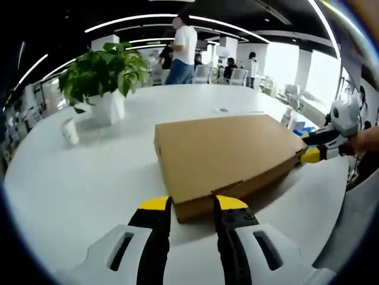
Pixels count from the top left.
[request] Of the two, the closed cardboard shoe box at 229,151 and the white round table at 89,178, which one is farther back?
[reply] Farther: the white round table
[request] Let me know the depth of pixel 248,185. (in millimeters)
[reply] Its depth is about 148 mm.
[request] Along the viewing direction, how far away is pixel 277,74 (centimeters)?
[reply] 384.7 cm or so.
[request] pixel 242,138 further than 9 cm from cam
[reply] yes
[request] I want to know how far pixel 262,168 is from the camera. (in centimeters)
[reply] Somewhere near 15.1 cm.
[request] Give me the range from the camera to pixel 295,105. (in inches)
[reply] Somewhere near 102.2 in.
